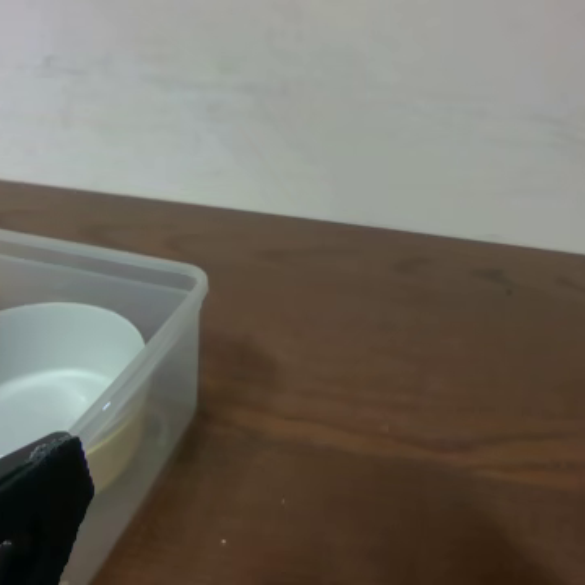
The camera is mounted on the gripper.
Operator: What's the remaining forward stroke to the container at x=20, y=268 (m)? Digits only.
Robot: 0.225
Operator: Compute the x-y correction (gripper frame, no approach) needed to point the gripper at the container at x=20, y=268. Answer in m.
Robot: left 0.193, down 0.050
